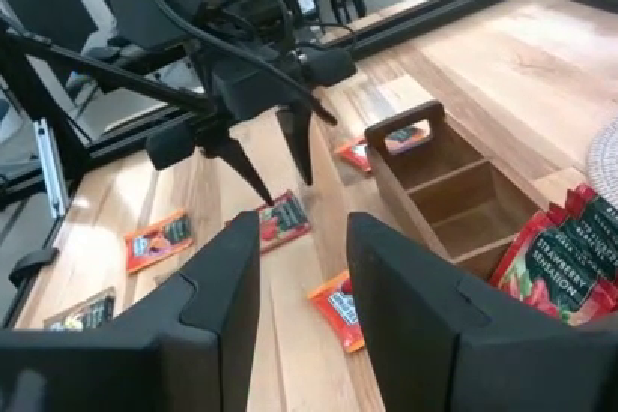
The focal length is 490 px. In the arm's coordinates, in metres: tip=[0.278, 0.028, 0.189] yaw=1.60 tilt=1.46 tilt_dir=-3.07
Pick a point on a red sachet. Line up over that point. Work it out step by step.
Red sachet: pixel (537, 275)
Going straight down, the gripper lands: below the picture
Offset right in the picture ≈ 0.089 m
Offset up in the picture ≈ 0.104 m
Picture right, in the arm's axes = (cos(yaw), sin(yaw)) = (cos(1.60), sin(1.60)) = (-0.029, 1.000)
Picture up, in the arm's axes = (-sin(yaw), cos(yaw)) = (-1.000, -0.029)
Move = offset right · picture right + offset up · picture up = 0.089 · (-0.029, 1.000) + 0.104 · (-1.000, -0.029) = (-0.107, 0.086) m
Target = tip + move = (0.278, 0.028) + (-0.107, 0.086) = (0.171, 0.114) m
Distance to move = √((-0.107)² + 0.086²) = 0.137 m
Lined up before the move (within 0.02 m)? 0.137 ≥ 0.02, so no
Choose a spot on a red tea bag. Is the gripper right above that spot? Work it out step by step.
Red tea bag: pixel (163, 238)
Going straight down, the gripper lands: below the picture
Offset right in the picture ≈ -0.194 m
Offset up in the picture ≈ 0.322 m
Picture right, in the arm's axes = (cos(yaw), sin(yaw)) = (cos(1.60), sin(1.60)) = (-0.029, 1.000)
Picture up, in the arm's axes = (-sin(yaw), cos(yaw)) = (-1.000, -0.029)
Move = offset right · picture right + offset up · picture up = -0.194 · (-0.029, 1.000) + 0.322 · (-1.000, -0.029) = (-0.316, -0.203) m
Target = tip + move = (0.278, 0.028) + (-0.316, -0.203) = (-0.038, -0.175) m
Distance to move = √((-0.316)² + (-0.203)²) = 0.376 m
Lined up (within 0.02 m)? 0.376 ≥ 0.02, so no
